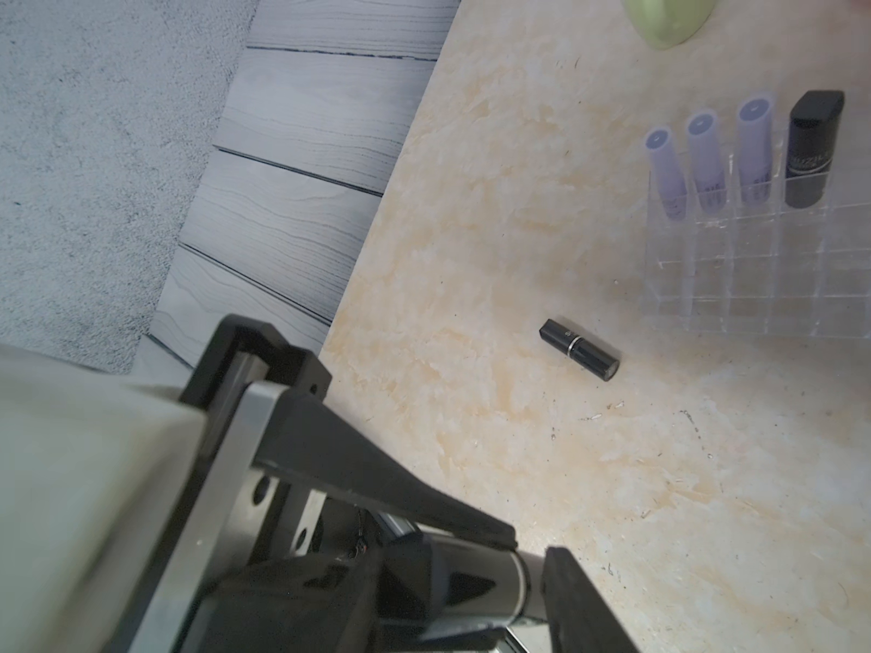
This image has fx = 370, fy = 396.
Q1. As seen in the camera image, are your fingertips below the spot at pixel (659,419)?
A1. Yes.

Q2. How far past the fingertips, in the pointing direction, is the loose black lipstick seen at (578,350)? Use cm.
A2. About 22.1 centimeters.

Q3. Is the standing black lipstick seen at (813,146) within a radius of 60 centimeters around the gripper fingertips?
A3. Yes.

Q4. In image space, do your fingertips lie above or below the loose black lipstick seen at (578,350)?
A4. Below.

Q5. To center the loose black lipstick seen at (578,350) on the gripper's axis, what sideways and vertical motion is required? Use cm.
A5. Right by 9.8 centimeters, down by 5.5 centimeters.

